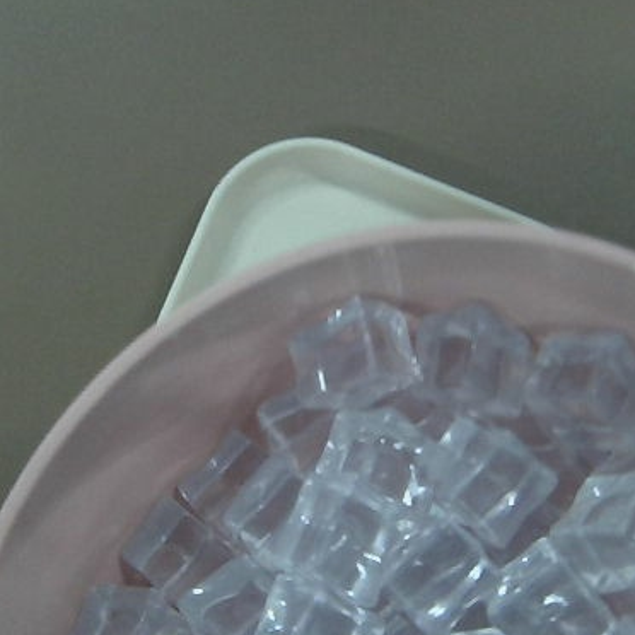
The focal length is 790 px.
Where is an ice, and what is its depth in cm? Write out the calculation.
Pixel: (357, 357)
Edges: (297, 382), (407, 328)
Apparent span = √((407 - 297)² + (382 - 328)²) = 123 px
True span ≈ 3.1 cm
Distance from the camera = focal length × true span / apparent span = 790 × 3.1 / 123 = 19.9 cm
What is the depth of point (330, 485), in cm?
19.2
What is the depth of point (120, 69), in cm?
26.7
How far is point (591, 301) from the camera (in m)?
0.18
